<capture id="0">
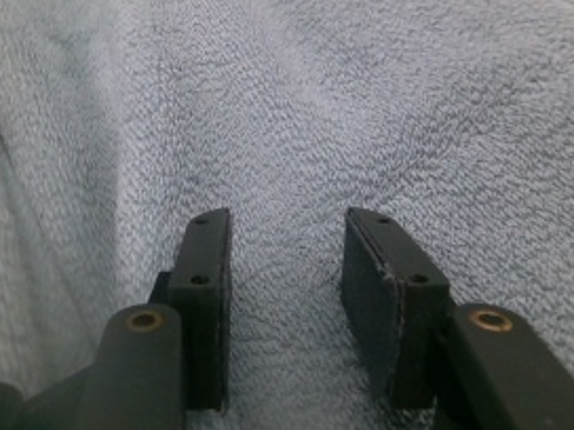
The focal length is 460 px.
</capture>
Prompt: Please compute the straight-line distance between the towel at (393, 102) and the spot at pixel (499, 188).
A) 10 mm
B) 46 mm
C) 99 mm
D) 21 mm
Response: B

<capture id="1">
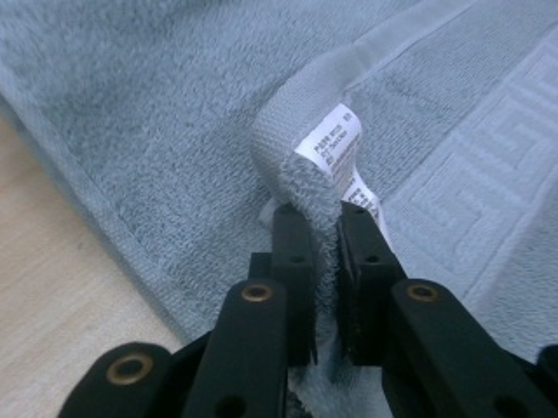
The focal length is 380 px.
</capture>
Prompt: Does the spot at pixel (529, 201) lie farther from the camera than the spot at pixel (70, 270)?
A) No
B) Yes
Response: B

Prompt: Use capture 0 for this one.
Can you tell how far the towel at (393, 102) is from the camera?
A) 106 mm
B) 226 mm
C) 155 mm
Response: C

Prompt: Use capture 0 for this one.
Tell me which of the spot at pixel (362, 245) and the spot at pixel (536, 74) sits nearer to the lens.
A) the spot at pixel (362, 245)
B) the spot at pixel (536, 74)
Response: A

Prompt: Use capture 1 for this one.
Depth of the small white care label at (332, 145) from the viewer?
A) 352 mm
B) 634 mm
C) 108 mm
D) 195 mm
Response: C

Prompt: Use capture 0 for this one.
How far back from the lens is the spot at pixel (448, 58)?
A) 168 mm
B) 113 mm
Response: A

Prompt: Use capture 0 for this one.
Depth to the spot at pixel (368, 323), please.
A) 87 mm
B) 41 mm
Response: A

